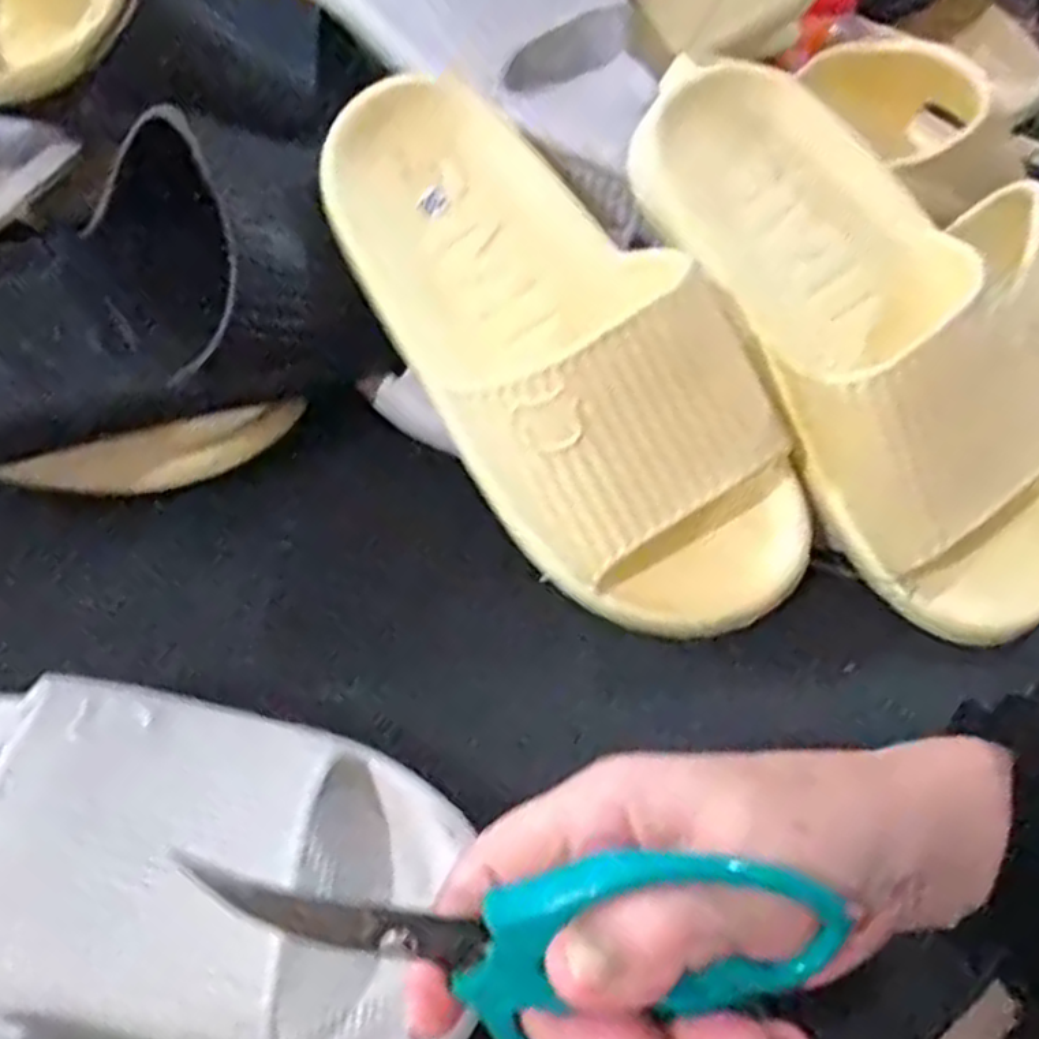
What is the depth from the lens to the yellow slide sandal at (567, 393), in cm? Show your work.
Edge pixels: (402, 75), (731, 632)
Real size parallel to the image plane ≈ 24.3 cm
Size in the image = √((731 − 402)² + (632 − 75)²) = 647 px
Focal length ≈ 1000 px
Distance from the camera = focal length × real size / size in the image = 1000 × 24.3 / 647 = 37.6 cm
